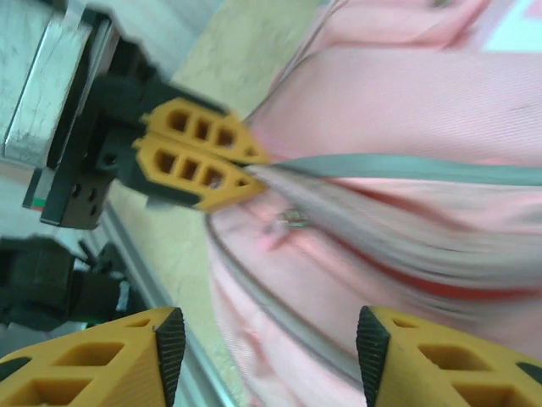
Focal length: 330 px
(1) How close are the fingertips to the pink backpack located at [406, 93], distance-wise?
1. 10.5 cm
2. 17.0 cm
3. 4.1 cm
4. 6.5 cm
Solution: 2
